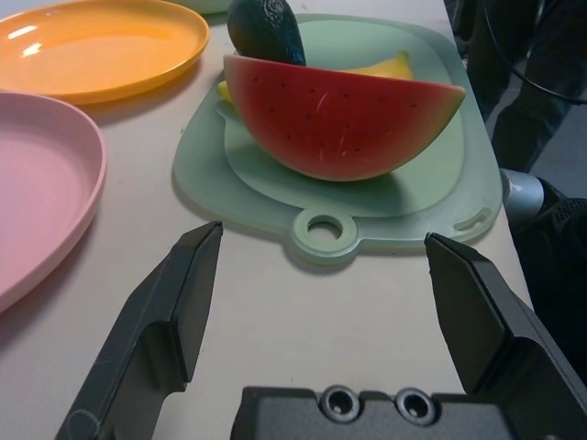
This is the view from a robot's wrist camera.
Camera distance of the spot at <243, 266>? 196 millimeters
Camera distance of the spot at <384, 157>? 203 millimeters
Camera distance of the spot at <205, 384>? 155 millimeters
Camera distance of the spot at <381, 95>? 190 millimeters
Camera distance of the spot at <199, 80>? 331 millimeters
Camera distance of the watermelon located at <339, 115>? 201 millimeters
